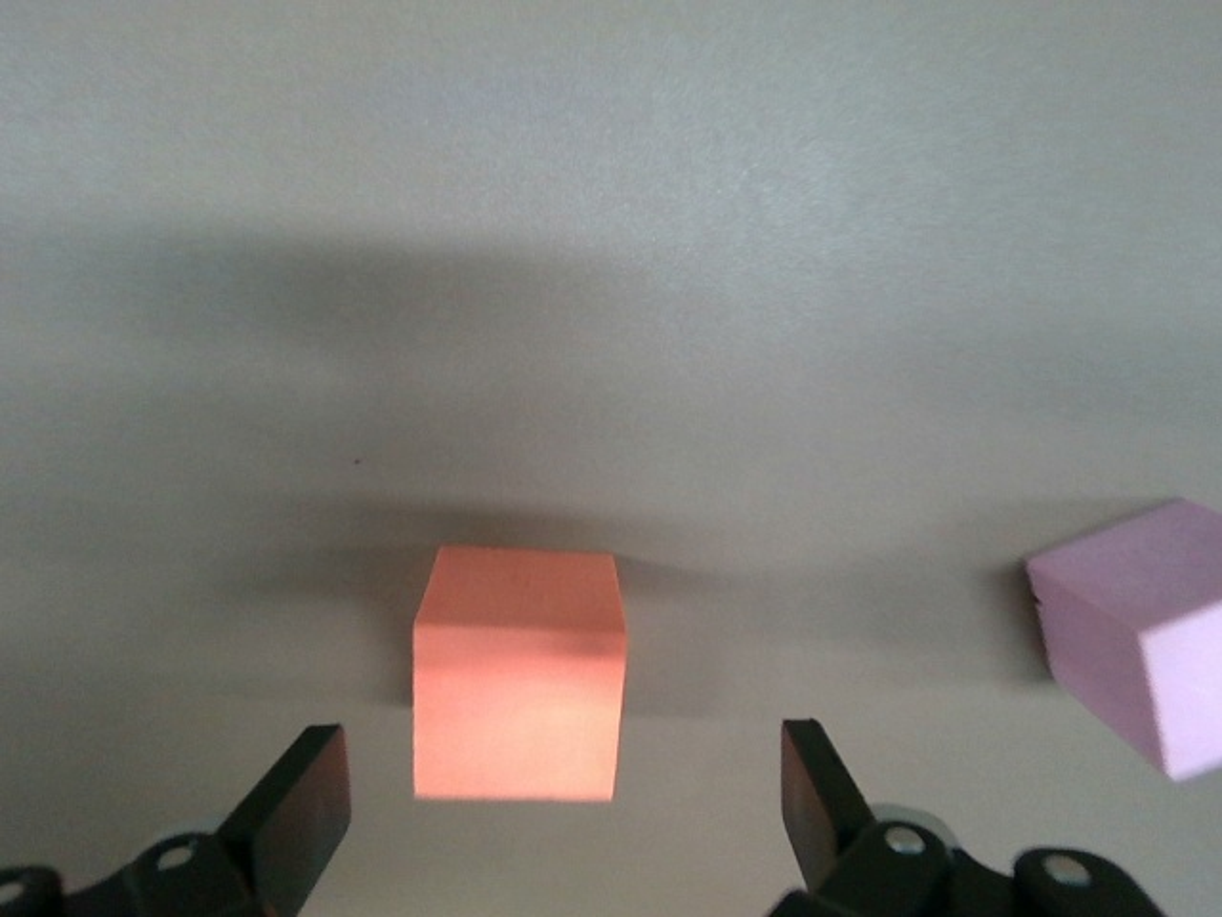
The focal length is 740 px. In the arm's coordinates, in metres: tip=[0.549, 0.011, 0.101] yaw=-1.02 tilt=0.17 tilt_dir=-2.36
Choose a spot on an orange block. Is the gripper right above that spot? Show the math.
Orange block: pixel (520, 654)
Spot straight below the gripper: (568, 598)
Error right in the picture ~ -0.014 m
Error up in the picture ~ -0.010 m
Picture right, in the arm's axes = (cos(yaw), sin(yaw)) = (cos(-1.02), sin(-1.02)) = (0.523, -0.852)
Picture up, in the arm's axes = (-sin(yaw), cos(yaw)) = (0.852, 0.523)
Move = error right * picture right + error up * picture up = -0.014 * (0.523, -0.852) + (-0.010) * (0.852, 0.523) = (-0.016, 0.007) m
Goal = tip + move = (0.549, 0.011) + (-0.016, 0.007) = (0.533, 0.018) m
Length of the move = sqrt((-0.016)**2 + 0.007**2) = 0.017 m
Lined up (within 0.02 m)? 0.017 < 0.02, so yes
